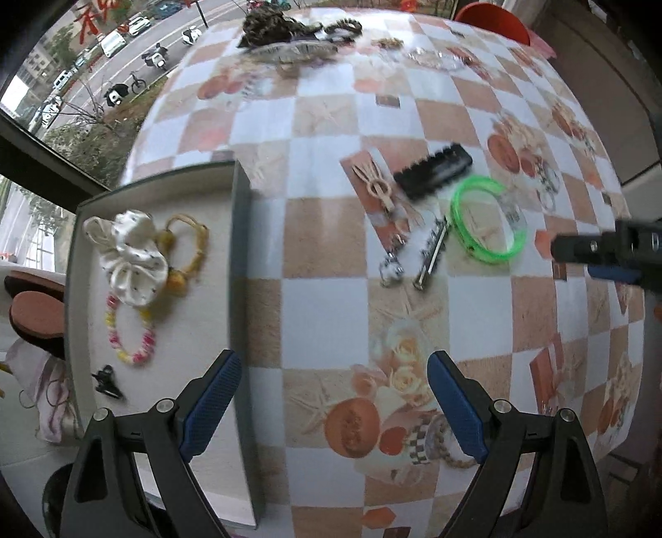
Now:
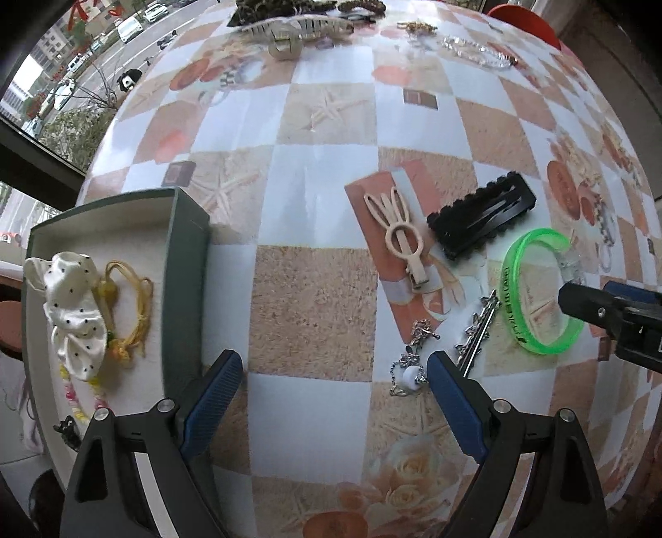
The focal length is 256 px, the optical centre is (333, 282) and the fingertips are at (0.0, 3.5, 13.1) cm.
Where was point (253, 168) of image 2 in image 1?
[277, 153]
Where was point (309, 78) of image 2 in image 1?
[309, 92]
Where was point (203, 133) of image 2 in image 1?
[236, 130]
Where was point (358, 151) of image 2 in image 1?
[346, 139]
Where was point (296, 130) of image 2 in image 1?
[303, 128]
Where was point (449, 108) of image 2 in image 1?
[409, 106]
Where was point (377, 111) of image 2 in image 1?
[357, 112]
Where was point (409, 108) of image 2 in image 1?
[380, 108]
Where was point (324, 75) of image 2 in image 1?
[319, 88]
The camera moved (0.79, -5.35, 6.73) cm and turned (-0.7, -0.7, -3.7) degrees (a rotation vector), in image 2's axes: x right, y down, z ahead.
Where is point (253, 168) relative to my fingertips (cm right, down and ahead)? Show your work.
Match in image 1: (277, 153)
Lens distortion: noticeable, but triangulation still works here
With the camera's turn undone = (277, 153) rotated by (0.7, 0.7, 3.7) degrees = (288, 146)
Shift in x = 288 - 253 = 35 px
Pixels from centre = 288 - 333 = -45 px
Depth = (focal length · move right - pixels from centre · move ahead) / shift = (256 · 0.79 - (-45) · 6.73) / 35 = (202.24 - (-302.85)) / 35 = 505.09 / 35 = 14.4 cm
Right of the camera ≈ -5.0 cm
Down from the camera ≈ -7.2 cm
Offset = (right, down, depth) - fingertips = (-5.0, -7.2, 14.4) - (0.0, 3.5, 13.1) = (-5.0, -10.7, 1.3) cm
Would the fingertips close on that exact spot? no
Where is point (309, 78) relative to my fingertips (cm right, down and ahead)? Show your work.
Match in image 1: (309, 92)
Lens distortion: too large to triangulate
Estimated depth ≈ 14.9 cm
Right of the camera ≈ -1.8 cm
Down from the camera ≈ -15.6 cm
Offset = (right, down, depth) - fingertips = (-1.8, -15.6, 14.9) - (0.0, 3.5, 13.1) = (-1.8, -19.1, 1.8) cm
Would the fingertips close on that exact spot? no
